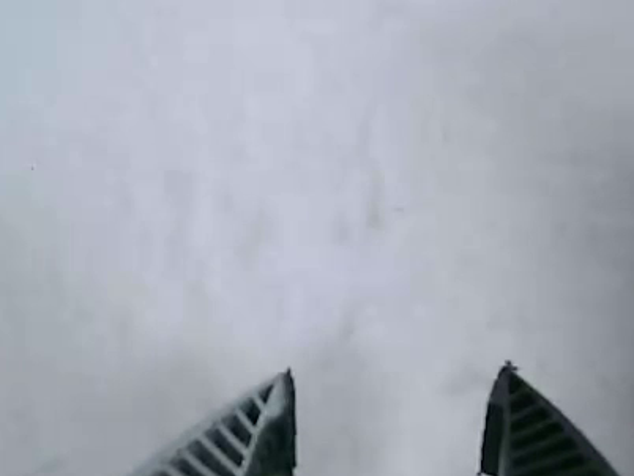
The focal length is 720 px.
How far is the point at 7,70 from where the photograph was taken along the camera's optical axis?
0.198 metres

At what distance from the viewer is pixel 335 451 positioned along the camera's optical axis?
0.500ft

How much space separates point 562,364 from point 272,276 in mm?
67

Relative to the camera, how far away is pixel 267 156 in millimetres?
181

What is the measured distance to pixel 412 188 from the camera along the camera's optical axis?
6.81 inches

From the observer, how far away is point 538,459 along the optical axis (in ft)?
0.350

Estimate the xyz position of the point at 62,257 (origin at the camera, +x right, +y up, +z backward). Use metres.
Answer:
(-0.062, -0.005, -0.176)

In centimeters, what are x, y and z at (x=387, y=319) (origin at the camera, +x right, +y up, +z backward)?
(1.6, -1.8, -16.2)

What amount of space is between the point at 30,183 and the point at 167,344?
58mm

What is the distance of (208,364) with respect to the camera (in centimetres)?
16.2

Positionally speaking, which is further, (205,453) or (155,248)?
(155,248)

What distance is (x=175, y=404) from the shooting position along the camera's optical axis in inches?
6.29

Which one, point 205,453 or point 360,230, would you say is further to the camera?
point 360,230

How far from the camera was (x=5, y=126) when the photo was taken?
19.2cm

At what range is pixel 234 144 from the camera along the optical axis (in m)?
0.183

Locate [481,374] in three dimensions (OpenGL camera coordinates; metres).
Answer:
(0.036, -0.030, -0.155)

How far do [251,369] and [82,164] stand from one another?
7.1 cm

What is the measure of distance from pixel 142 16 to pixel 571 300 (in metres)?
0.136

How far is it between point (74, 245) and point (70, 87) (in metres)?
0.046

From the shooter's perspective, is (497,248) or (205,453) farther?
(497,248)

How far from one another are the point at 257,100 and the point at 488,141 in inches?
2.34
